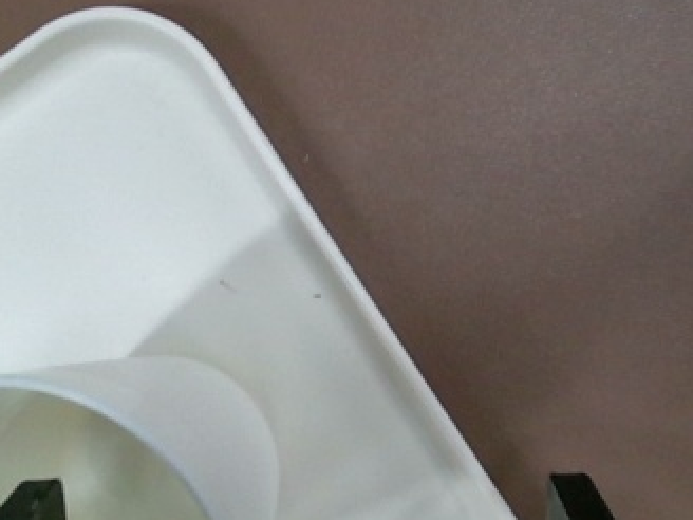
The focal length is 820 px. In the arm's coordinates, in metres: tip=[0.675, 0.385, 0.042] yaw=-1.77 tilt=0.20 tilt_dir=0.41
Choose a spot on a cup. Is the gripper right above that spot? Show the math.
Cup: pixel (176, 421)
Spot straight below the gripper: (334, 438)
Gap right in the picture ≈ -0.024 m
Gap up in the picture ≈ 0.014 m
Picture right, in the arm's axes = (cos(yaw), sin(yaw)) = (cos(-1.77), sin(-1.77)) = (-0.198, -0.980)
Picture up, in the arm's axes = (-sin(yaw), cos(yaw)) = (0.980, -0.198)
Move = gap right · picture right + gap up · picture up = -0.024 · (-0.198, -0.980) + 0.014 · (0.980, -0.198) = (0.018, 0.021) m
Target = tip + move = (0.675, 0.385) + (0.018, 0.021) = (0.693, 0.406) m
Length of the move = √(0.018² + 0.021²) = 0.028 m
Lined up (within 0.02 m)? 0.028 ≥ 0.02, so no
